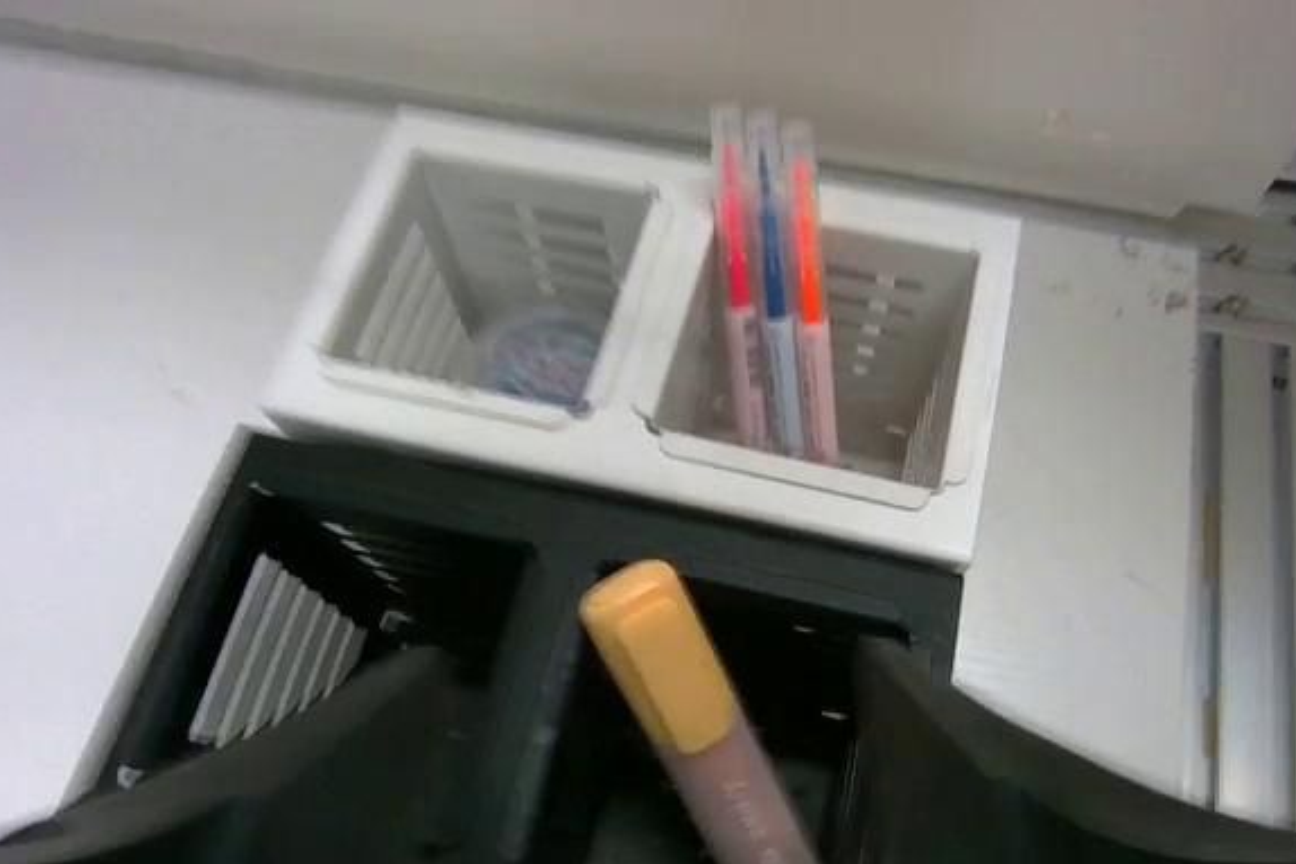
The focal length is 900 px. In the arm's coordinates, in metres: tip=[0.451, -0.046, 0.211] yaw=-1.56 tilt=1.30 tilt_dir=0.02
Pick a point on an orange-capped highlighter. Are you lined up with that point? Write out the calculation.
Orange-capped highlighter: at (640, 614)
Where the gripper would land if it went straight down: (667, 748)
Offset right in the picture ≈ -0.005 m
Offset up in the picture ≈ 0.027 m
Picture right, in the arm's axes = (cos(yaw), sin(yaw)) = (cos(-1.56), sin(-1.56)) = (0.011, -1.000)
Picture up, in the arm's axes = (-sin(yaw), cos(yaw)) = (1.000, 0.011)
Move = offset right × picture right + offset up × picture up = -0.005 × (0.011, -1.000) + 0.027 × (1.000, 0.011) = (0.027, 0.005) m
New position = tip + move = (0.451, -0.046) + (0.027, 0.005) = (0.478, -0.041) m
Distance to move = √(0.027² + 0.005²) = 0.027 m
Lined up (within 0.02 m)? 0.027 ≥ 0.02, so no
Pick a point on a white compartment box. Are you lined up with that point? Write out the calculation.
White compartment box: at (479, 224)
Where the gripper would land if it went straight down: (667, 748)
Offset right in the picture ≈ -0.059 m
Offset up in the picture ≈ 0.166 m
Picture right, in the arm's axes = (cos(yaw), sin(yaw)) = (cos(-1.56), sin(-1.56)) = (0.011, -1.000)
Picture up, in the arm's axes = (-sin(yaw), cos(yaw)) = (1.000, 0.011)
Move = offset right × picture right + offset up × picture up = -0.059 × (0.011, -1.000) + 0.166 × (1.000, 0.011) = (0.165, 0.061) m
New position = tip + move = (0.451, -0.046) + (0.165, 0.061) = (0.616, 0.015) m
Distance to move = √(0.165² + 0.061²) = 0.176 m
Lined up (within 0.02 m)? 0.176 ≥ 0.02, so no
